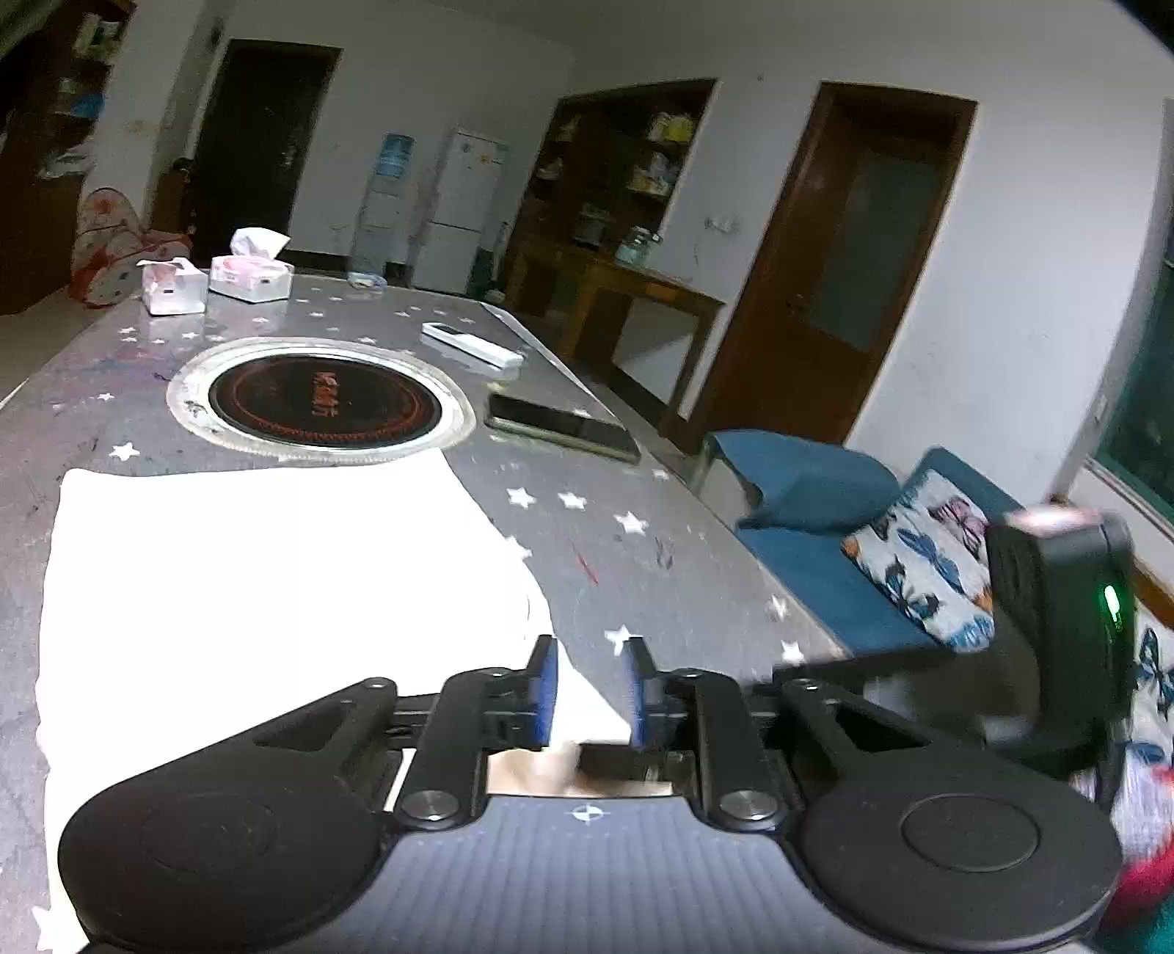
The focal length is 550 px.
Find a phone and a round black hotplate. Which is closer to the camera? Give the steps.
Phone: pixel (515, 415), depth ≈ 54.0 cm
Round black hotplate: pixel (295, 398), depth ≈ 44.8 cm
Compare the depths: 44.8 < 54.0
Closer: round black hotplate
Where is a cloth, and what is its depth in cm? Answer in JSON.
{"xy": [205, 604], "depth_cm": 21.5}
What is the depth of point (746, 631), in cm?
36.6
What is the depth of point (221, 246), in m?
3.36
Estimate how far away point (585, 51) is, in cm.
353.7
